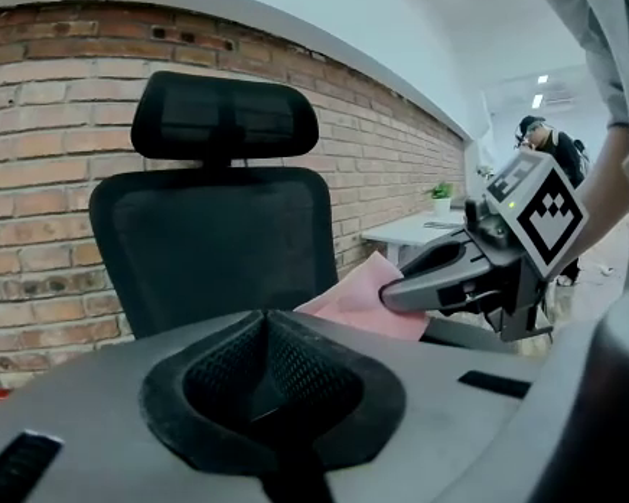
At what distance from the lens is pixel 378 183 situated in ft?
4.082

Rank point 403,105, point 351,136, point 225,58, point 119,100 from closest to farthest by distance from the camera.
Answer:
1. point 119,100
2. point 225,58
3. point 351,136
4. point 403,105

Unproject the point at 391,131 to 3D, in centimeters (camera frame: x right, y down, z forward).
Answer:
(59.4, -83.0, 141.3)

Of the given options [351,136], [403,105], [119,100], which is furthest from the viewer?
[403,105]

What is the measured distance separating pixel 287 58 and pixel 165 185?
80.1 centimetres

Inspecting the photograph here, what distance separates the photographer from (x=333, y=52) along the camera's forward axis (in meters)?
0.777

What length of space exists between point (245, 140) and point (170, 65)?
1.231 feet

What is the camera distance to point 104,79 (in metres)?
0.255

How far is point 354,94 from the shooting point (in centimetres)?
105.7

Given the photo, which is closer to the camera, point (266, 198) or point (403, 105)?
point (266, 198)

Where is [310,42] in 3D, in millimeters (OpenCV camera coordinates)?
(34, -877, 665)

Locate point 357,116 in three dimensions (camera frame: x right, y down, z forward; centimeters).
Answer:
(26.9, -73.9, 107.1)

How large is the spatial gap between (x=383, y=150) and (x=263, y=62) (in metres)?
0.936

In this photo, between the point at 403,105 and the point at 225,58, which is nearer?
the point at 225,58

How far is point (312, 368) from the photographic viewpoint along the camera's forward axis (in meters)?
0.086

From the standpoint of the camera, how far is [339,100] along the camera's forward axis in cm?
95.0

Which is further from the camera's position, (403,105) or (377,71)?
(403,105)

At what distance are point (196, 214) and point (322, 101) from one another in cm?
82.3

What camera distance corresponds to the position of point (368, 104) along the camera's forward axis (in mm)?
1179

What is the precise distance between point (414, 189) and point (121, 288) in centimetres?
193.8

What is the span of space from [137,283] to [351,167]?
39.11 inches

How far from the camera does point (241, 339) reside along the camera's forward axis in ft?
0.302

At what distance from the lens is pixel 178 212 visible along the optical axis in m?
0.362
